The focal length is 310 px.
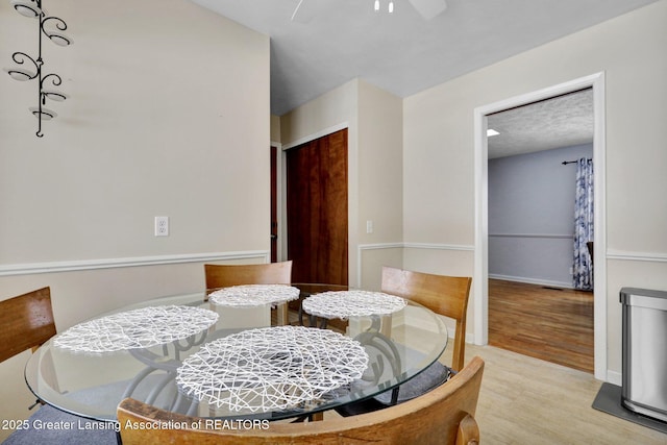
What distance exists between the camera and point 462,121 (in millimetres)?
2887

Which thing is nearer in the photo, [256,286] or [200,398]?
[200,398]

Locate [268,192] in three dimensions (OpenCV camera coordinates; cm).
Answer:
(-49, -23, 231)

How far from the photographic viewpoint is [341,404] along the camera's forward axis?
24.0 inches

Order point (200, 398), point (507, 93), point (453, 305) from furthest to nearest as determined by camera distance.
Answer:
point (507, 93) → point (453, 305) → point (200, 398)

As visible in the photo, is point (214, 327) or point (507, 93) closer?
point (214, 327)

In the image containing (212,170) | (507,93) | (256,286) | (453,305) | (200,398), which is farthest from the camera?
(507,93)

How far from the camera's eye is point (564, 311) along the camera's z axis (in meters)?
3.89

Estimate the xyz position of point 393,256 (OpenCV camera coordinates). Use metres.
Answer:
(0.63, 0.36, 3.24)

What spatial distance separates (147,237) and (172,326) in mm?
969

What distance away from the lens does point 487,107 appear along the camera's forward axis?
8.89 ft

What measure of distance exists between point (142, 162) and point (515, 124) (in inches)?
177

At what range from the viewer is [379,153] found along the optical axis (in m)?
3.11

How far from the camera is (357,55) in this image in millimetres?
2547

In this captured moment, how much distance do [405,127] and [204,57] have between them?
7.01 feet

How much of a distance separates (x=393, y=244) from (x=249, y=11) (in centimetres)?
235

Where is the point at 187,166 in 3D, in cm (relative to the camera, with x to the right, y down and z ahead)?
(-92, -35, 193)

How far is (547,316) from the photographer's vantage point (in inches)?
145

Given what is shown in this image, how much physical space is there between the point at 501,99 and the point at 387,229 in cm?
154

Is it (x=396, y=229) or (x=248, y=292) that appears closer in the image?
(x=248, y=292)

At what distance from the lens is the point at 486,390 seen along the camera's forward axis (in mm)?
2002

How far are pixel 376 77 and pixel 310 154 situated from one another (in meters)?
1.10

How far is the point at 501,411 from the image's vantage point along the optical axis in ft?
5.83
